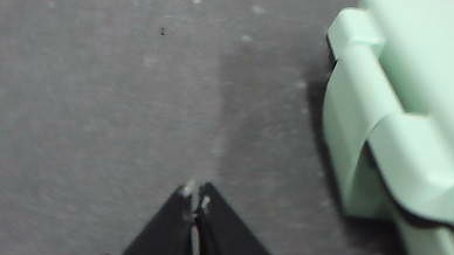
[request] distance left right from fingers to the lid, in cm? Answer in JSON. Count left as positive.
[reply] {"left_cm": -13.0}
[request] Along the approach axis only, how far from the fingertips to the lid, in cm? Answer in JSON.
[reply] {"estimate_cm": 15.5}
